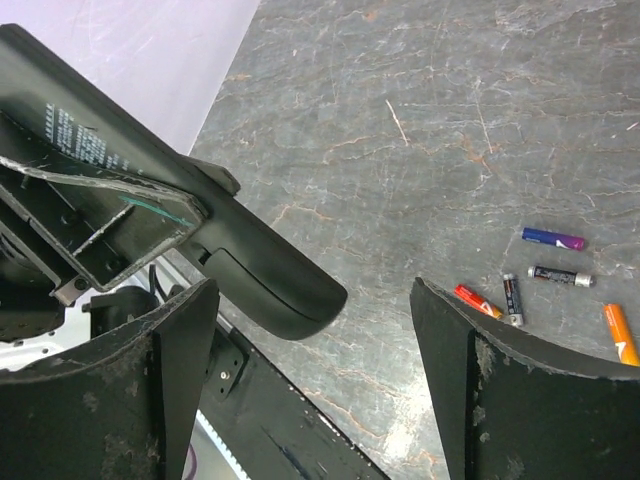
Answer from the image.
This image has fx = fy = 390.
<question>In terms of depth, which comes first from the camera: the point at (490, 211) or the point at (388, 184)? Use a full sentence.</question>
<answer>Of the point at (490, 211) and the point at (388, 184), the shallower in depth is the point at (490, 211).</answer>
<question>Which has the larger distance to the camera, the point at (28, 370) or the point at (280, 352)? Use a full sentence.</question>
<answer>When the point at (28, 370) and the point at (280, 352) are compared by camera distance, the farther is the point at (280, 352).</answer>
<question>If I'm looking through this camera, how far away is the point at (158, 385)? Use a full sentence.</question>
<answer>The camera sees the point at (158, 385) at a depth of 9.5 centimetres.</answer>
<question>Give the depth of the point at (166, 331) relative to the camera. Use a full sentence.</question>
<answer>As far as I can tell, the point at (166, 331) is 10.0 centimetres from the camera.</answer>
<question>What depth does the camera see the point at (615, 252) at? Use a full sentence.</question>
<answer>From where the picture was taken, the point at (615, 252) is about 28.7 centimetres away.</answer>
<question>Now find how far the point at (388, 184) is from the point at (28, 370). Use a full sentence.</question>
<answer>The segment joining the point at (28, 370) and the point at (388, 184) has a length of 38.2 centimetres.</answer>
